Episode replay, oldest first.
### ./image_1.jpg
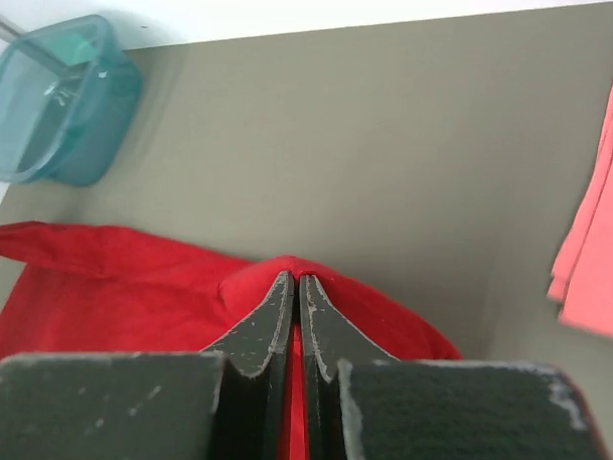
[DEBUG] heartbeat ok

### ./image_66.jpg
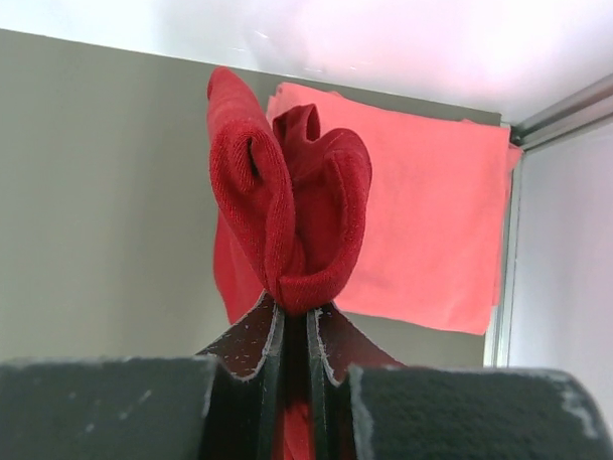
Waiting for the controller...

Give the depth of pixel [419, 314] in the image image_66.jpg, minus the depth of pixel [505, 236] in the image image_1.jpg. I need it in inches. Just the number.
5.4
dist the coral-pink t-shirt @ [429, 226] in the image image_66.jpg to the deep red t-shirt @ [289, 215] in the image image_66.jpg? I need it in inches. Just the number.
12.7
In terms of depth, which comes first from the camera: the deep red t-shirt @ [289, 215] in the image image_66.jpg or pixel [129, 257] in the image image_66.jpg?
deep red t-shirt @ [289, 215] in the image image_66.jpg
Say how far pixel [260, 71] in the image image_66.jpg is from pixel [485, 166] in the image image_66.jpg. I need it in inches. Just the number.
10.2
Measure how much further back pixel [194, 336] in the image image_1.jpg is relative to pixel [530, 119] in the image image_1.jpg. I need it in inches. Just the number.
3.6
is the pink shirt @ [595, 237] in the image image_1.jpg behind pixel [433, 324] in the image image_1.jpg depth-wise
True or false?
False.
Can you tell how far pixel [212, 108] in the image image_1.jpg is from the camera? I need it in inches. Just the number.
18.4
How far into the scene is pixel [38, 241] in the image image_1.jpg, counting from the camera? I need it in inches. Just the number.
18.5
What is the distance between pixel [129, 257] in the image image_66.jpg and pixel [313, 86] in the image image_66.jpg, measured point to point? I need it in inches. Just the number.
10.2
